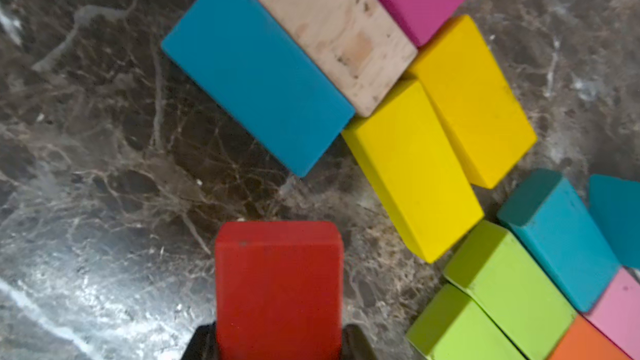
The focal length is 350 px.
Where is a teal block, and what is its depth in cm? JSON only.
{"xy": [544, 213], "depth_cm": 14.6}
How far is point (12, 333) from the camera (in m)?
0.114
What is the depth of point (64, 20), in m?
0.106
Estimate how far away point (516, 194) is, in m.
0.156
